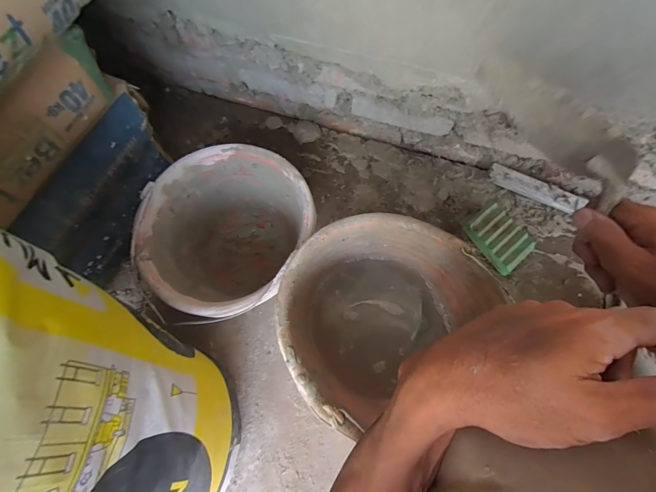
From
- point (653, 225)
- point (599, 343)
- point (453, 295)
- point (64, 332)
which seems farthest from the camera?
point (453, 295)

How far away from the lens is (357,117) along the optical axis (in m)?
0.619

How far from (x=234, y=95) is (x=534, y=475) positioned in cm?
71.8

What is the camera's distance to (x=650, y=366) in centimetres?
47.2

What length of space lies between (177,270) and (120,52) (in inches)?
18.14

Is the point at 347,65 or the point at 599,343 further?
the point at 347,65

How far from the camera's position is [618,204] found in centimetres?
29.3

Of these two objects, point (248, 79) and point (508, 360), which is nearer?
point (508, 360)

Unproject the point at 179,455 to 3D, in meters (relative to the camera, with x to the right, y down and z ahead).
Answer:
(-0.156, 0.222, 0.330)

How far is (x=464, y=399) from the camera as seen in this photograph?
0.572 feet

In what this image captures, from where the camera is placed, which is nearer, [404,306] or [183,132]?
[404,306]

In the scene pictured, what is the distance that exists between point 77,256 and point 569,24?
0.692 m

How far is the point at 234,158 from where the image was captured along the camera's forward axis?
47.8 centimetres

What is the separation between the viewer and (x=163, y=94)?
2.160 ft

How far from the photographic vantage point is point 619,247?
271 mm

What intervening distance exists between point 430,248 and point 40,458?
41.1cm

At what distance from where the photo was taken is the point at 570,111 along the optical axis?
0.260 metres

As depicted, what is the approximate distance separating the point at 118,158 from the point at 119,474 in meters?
0.391

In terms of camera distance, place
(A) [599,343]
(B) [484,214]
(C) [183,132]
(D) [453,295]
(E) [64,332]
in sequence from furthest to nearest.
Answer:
(C) [183,132]
(B) [484,214]
(D) [453,295]
(E) [64,332]
(A) [599,343]

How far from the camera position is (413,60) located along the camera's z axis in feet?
1.423

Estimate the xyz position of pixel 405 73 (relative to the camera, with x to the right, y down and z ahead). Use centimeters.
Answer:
(11.4, -25.3, 45.9)

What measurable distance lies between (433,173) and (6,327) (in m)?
0.629

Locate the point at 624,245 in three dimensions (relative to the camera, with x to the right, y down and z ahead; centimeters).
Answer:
(25.6, 0.0, 27.0)
